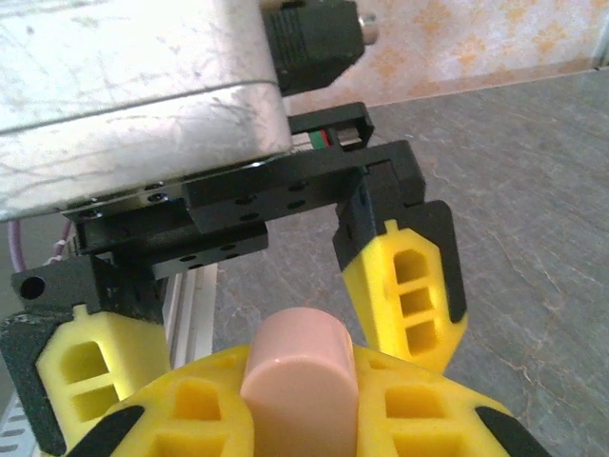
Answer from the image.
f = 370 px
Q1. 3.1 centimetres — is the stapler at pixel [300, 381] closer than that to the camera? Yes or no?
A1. No

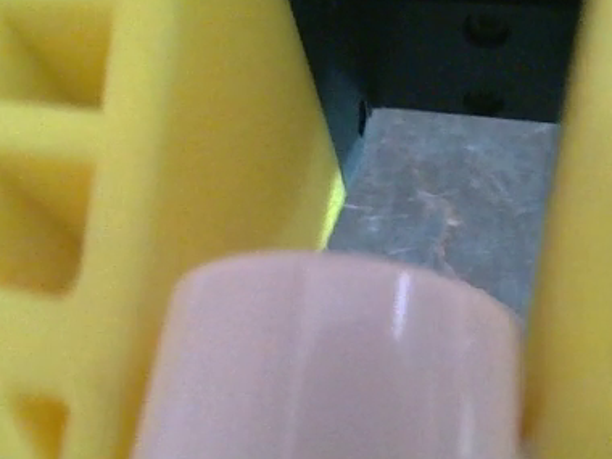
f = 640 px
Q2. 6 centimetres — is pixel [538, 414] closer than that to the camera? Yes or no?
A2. Yes

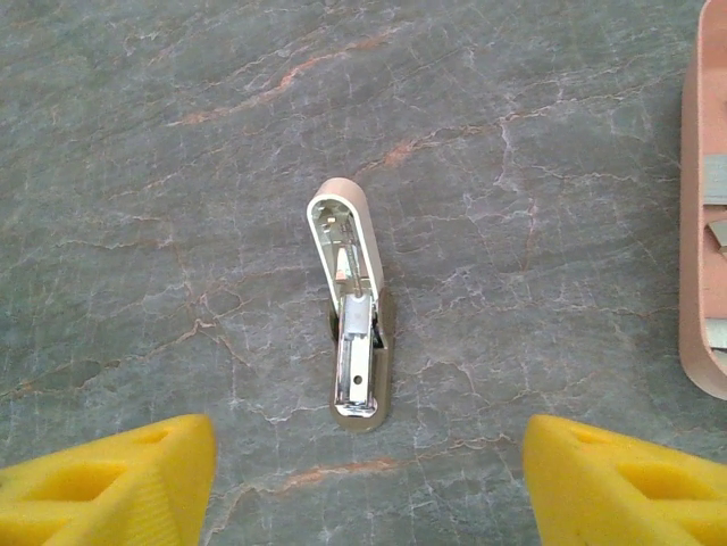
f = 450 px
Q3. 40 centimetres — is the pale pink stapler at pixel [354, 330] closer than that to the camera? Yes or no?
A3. Yes

